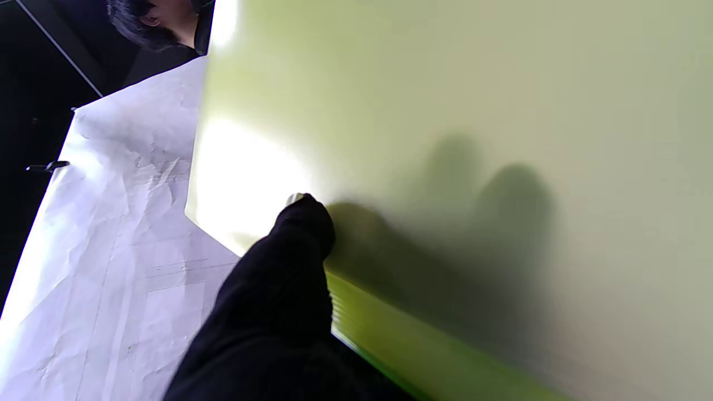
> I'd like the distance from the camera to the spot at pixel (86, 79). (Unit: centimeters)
252.0 centimeters
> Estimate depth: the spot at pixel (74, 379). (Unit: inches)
21.5 inches
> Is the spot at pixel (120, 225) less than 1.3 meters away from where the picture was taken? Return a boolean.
true
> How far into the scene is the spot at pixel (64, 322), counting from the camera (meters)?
0.603 meters
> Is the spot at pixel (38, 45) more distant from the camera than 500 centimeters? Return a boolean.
false
